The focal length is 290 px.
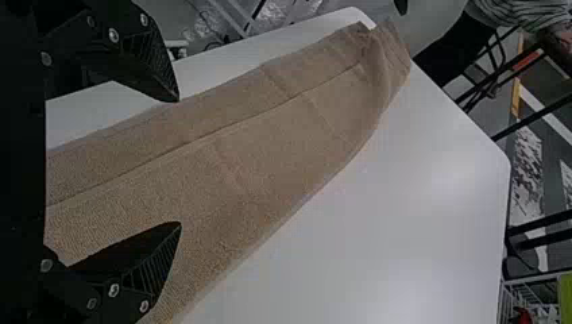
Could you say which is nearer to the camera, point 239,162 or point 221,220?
point 221,220

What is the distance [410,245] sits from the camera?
43.8 cm

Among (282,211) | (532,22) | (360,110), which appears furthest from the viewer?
(532,22)

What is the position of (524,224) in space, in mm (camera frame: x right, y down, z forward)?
(1481, 406, 1838)

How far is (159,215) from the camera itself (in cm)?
29.0

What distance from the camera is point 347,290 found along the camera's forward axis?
0.35 meters

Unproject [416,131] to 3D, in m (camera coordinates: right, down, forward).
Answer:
(0.265, -0.061, 0.615)

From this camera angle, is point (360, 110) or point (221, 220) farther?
point (360, 110)

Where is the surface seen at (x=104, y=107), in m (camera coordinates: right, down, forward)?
(-0.205, -0.059, 0.321)

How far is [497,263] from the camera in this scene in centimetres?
51.6

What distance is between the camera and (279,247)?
337 mm

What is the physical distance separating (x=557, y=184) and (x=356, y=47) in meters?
3.74

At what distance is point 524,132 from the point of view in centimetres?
344.7

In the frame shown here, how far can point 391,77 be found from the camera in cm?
67.7

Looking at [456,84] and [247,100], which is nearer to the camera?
[247,100]

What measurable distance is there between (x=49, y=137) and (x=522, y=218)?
9.986 ft

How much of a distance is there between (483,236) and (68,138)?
0.65m

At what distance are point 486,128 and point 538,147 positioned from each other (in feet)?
3.57

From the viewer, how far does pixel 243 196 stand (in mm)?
346

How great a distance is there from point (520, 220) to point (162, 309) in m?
2.88

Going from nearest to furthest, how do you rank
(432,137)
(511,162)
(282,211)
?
(282,211) → (432,137) → (511,162)

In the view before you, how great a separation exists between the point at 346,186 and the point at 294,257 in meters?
0.14

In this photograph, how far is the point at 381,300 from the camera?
14.36 inches
